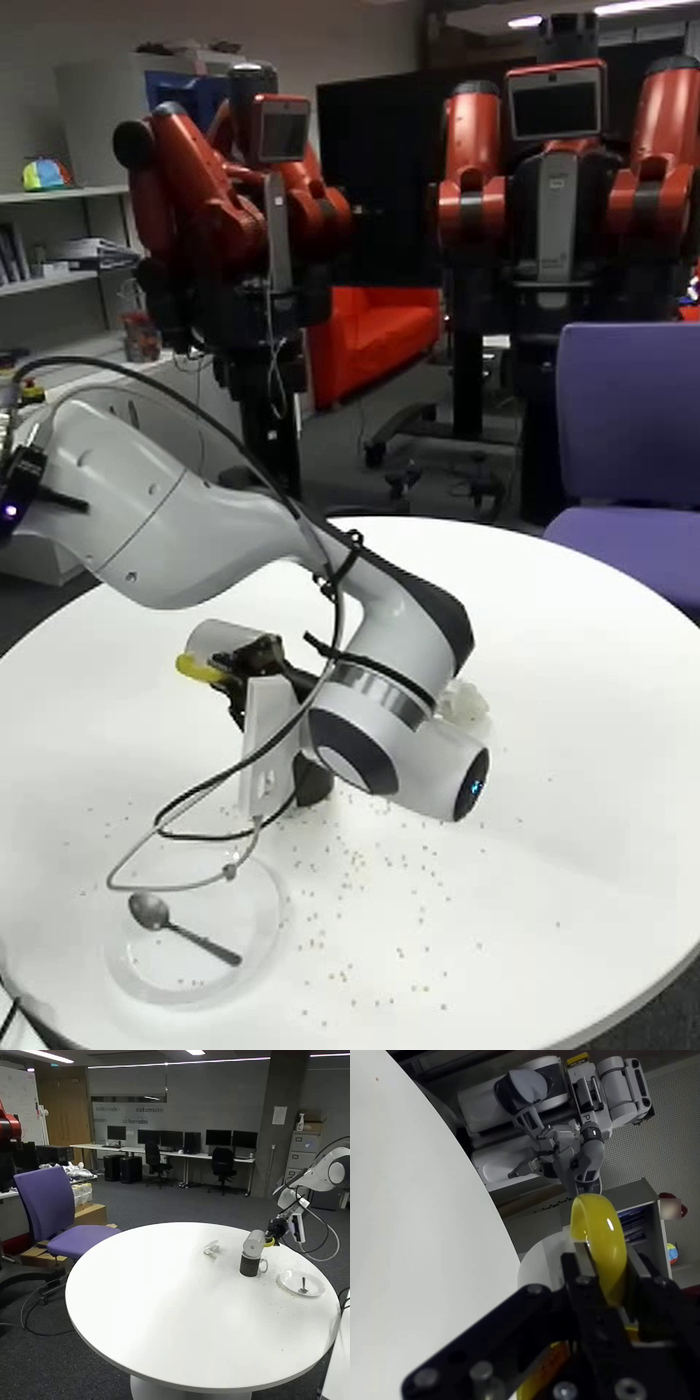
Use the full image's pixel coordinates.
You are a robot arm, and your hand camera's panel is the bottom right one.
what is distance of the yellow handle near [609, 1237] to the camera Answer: 151 millimeters
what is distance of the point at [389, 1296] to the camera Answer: 341 millimeters
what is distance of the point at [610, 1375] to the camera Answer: 76 millimeters
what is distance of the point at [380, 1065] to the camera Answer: 470 millimeters
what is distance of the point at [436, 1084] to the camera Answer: 2604 millimeters
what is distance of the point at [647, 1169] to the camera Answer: 2696 millimeters
